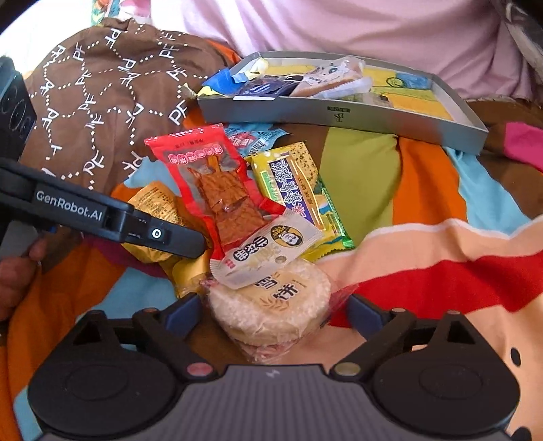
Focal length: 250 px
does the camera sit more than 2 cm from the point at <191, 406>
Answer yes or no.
Yes.
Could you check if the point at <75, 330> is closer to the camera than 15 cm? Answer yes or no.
Yes.
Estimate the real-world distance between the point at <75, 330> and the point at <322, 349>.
The distance is about 12.0 cm.
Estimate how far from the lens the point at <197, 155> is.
Estimated at 20.9 cm.
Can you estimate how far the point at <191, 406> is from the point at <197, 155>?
Roughly 20.5 cm in a straight line.
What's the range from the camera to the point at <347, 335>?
Depth: 13.5 cm.
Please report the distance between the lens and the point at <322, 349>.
The camera is 12.8 cm from the point at <322, 349>.
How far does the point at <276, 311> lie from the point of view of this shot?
I'd estimate 11.4 cm.
